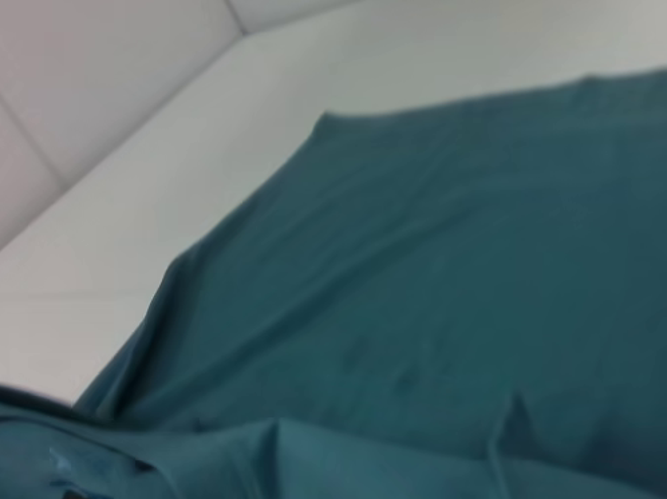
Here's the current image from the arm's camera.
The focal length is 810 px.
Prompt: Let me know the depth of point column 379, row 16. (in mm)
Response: 988 millimetres

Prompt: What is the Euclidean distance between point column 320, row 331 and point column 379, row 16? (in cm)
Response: 60.5 centimetres

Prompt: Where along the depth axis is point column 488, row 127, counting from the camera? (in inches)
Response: 23.7 inches

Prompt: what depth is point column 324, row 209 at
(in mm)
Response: 621 millimetres

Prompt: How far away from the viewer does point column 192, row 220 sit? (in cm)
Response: 73.0 centimetres

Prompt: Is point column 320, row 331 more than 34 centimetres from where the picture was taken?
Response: yep

